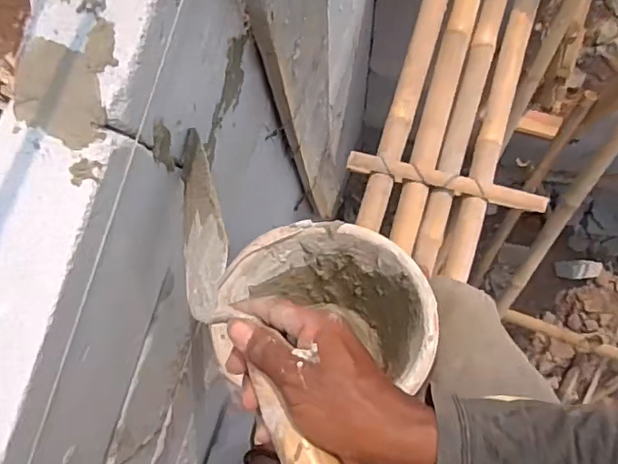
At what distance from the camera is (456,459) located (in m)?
0.310

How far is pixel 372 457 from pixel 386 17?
7.319 ft

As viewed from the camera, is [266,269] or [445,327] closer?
[445,327]

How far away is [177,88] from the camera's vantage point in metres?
0.414

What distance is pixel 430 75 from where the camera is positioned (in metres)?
1.355

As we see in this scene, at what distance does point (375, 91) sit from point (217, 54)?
212.6 cm

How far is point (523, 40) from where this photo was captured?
1.345 m

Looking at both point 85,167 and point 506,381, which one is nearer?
point 85,167

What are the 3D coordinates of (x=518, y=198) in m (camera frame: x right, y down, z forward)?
(0.496, -0.079, 1.317)

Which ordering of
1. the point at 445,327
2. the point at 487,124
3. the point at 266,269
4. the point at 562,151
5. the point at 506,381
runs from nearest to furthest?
the point at 506,381 → the point at 445,327 → the point at 266,269 → the point at 487,124 → the point at 562,151

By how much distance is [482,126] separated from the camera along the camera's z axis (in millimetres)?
1339

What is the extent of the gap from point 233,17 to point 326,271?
0.371m

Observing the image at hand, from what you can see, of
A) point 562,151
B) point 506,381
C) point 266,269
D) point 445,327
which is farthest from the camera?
point 562,151

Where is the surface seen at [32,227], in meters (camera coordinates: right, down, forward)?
(-0.163, -0.002, 0.328)

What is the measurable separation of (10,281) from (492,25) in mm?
1316

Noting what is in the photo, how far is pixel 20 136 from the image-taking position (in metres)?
0.337

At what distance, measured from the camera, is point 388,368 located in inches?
28.78

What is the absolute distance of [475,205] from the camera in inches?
52.02

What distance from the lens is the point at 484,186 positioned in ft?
4.313

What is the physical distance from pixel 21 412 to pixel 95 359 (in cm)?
8.8

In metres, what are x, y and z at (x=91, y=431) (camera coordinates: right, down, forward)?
(-0.180, 0.165, 0.460)

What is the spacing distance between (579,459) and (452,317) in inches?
14.08
